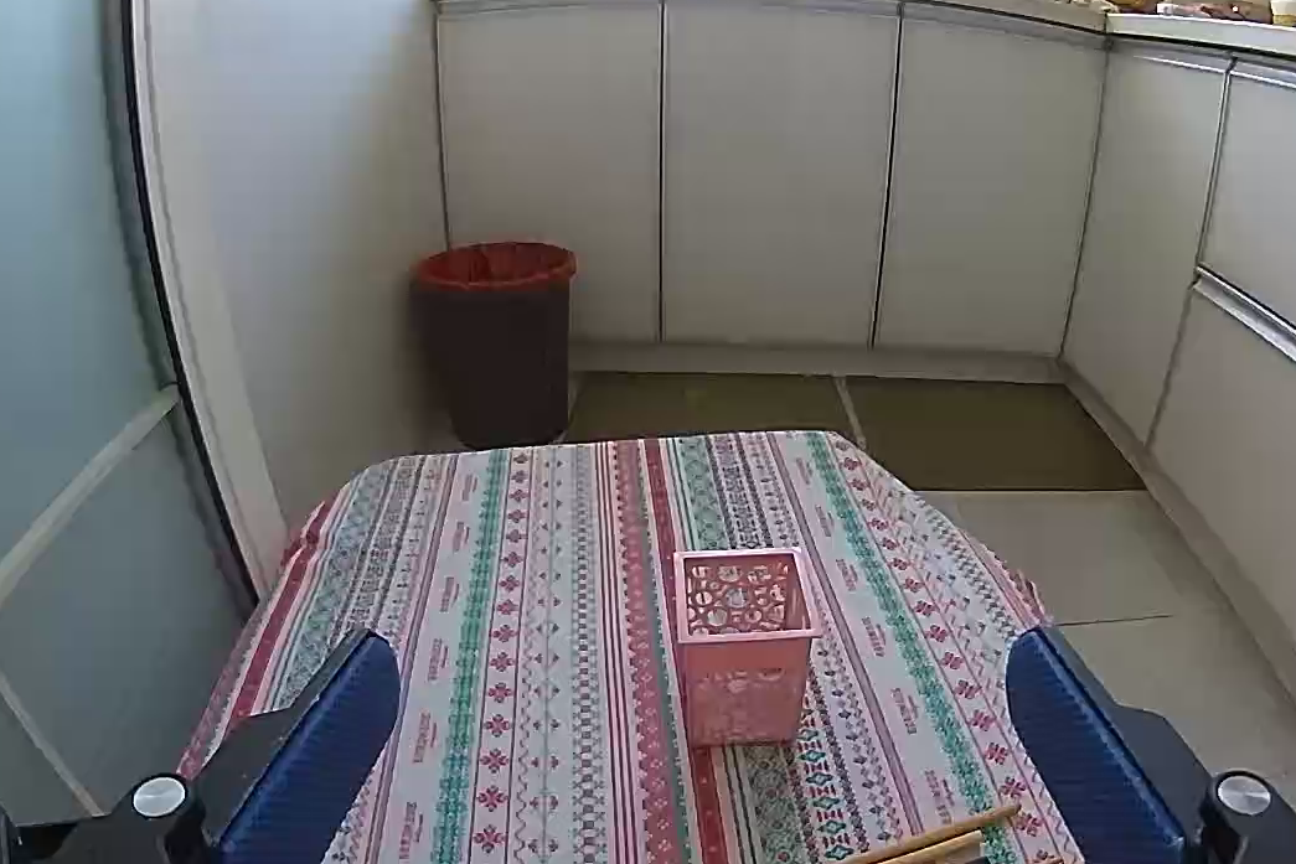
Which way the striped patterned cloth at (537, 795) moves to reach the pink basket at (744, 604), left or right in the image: right.
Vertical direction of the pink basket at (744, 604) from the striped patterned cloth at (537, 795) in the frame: up
